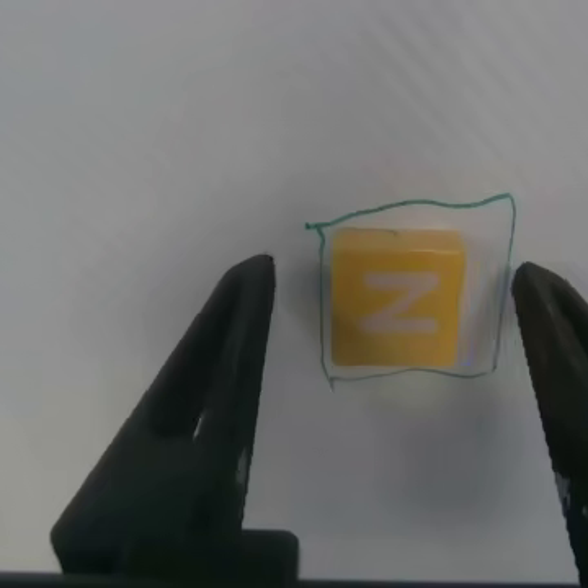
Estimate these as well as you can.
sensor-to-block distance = 12.3 cm
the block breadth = 3.0 cm
